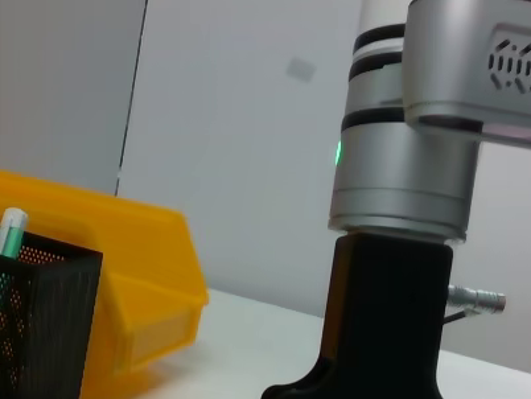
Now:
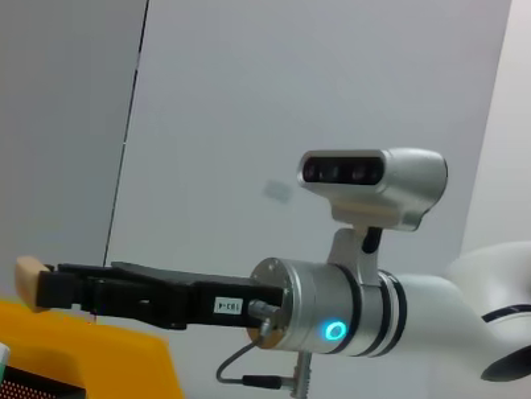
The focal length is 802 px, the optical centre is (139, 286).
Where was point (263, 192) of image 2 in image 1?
[286, 69]
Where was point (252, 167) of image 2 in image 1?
[276, 43]
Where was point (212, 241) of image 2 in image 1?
[232, 122]
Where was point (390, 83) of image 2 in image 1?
out of view
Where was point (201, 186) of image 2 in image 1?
[222, 65]
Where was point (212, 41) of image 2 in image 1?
out of view
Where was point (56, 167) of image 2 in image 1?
[73, 42]
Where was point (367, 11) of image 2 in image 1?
out of view
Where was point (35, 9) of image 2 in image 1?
out of view
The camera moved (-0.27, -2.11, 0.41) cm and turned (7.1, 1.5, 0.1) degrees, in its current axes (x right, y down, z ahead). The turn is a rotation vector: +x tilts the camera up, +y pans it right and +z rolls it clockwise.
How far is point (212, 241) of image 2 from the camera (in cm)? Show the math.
In image 1: (232, 122)
Lens distortion: small
Without the rotation = (232, 122) rotated by (-7.1, -1.5, -0.1) degrees = (209, 224)
Disparity in y = 224 - 241 = -17 px
Pixels from centre = 224 - 286 = -62 px
Depth = (focal length * move down - pixels from centre * move ahead) / disparity = (802 * (-2.11) - (-62) * 0.41) / (-17) = (-1692.22 - (-25.42)) / (-17) = -1666.8 / (-17) = 98.0 cm
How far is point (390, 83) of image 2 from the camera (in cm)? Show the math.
In image 1: out of view, so can't triangulate
Depth ~ 89.3 cm
